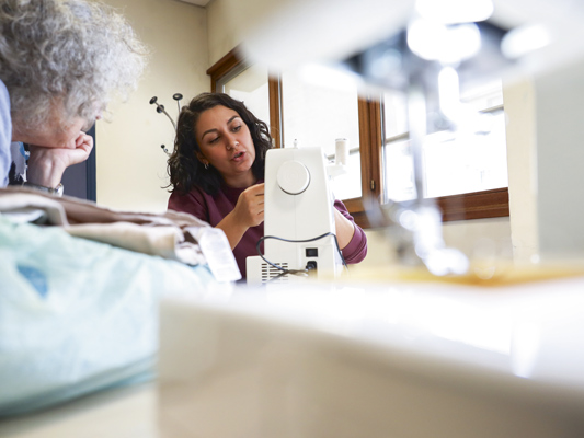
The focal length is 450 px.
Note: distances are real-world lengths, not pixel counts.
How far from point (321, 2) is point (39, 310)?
87.2 inches

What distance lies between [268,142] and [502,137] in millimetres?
850

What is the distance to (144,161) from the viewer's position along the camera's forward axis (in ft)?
10.7

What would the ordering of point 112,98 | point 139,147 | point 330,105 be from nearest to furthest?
1. point 112,98
2. point 330,105
3. point 139,147

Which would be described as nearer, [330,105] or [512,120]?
[512,120]

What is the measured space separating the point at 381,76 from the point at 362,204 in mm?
1605

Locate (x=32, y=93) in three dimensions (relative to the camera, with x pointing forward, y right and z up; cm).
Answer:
(84, -49, 23)

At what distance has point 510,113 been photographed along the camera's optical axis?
129 centimetres

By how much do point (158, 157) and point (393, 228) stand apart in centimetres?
196

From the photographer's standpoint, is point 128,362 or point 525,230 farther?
point 525,230

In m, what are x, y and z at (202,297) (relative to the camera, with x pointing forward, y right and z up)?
(0.22, -0.04, -0.04)

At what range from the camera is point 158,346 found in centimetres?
22

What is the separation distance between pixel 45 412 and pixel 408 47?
2.83 feet

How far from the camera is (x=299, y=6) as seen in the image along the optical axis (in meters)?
2.36

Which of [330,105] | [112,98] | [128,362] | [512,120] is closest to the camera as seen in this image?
[128,362]

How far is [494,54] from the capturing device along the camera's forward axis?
61 cm

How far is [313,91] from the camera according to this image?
8.75 feet

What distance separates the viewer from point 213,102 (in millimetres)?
1509

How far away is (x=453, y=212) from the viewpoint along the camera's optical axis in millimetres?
1826

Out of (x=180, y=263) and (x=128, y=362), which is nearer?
(x=128, y=362)

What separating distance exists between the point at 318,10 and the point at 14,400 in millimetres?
2203

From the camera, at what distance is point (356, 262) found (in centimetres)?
130

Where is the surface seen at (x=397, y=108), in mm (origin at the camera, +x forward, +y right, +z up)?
(2145, 506, 529)
